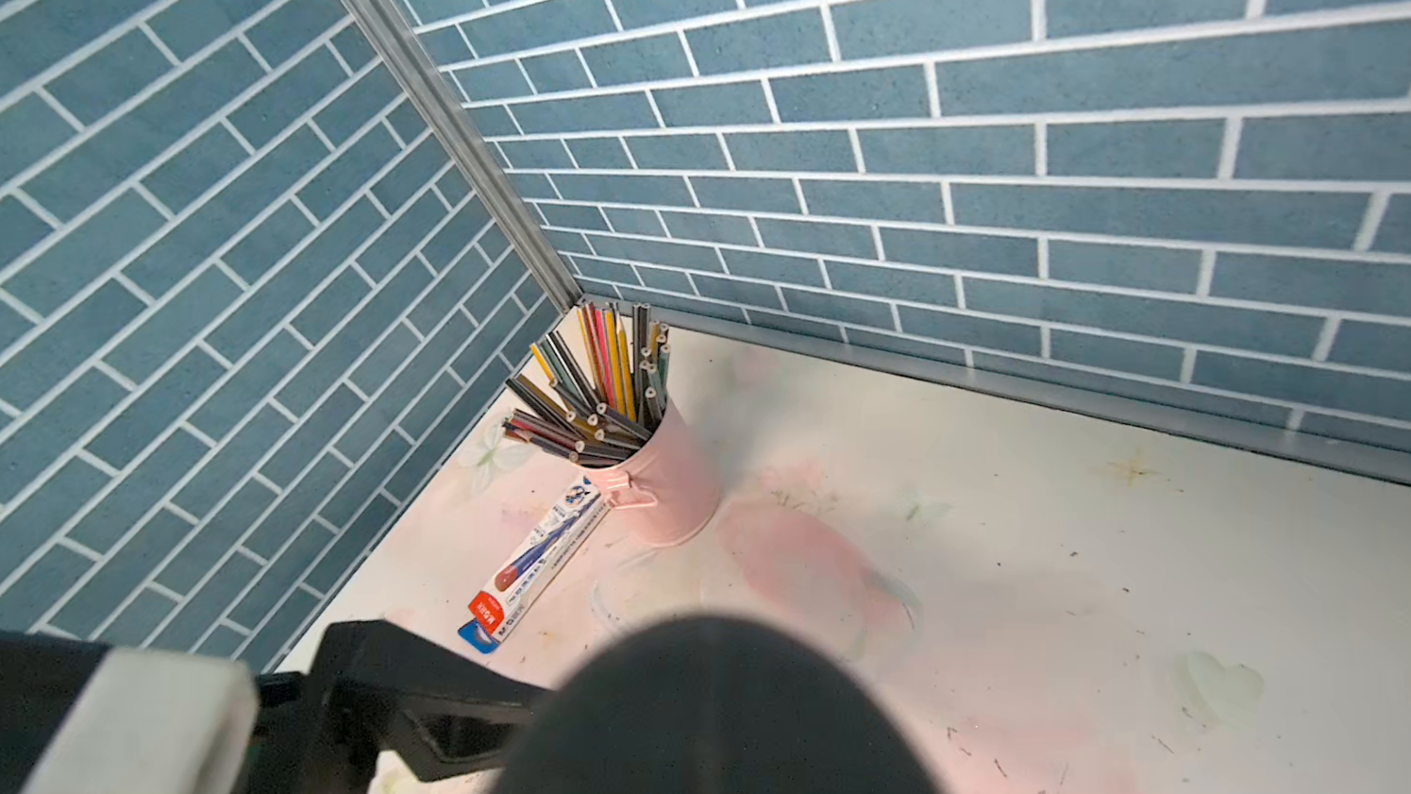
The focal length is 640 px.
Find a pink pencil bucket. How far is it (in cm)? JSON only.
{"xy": [661, 484], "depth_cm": 51.4}
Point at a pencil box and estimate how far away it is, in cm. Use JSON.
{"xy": [579, 512], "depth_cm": 61.1}
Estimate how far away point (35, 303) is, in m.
0.531
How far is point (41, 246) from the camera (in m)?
0.529
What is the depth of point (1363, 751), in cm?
32.2
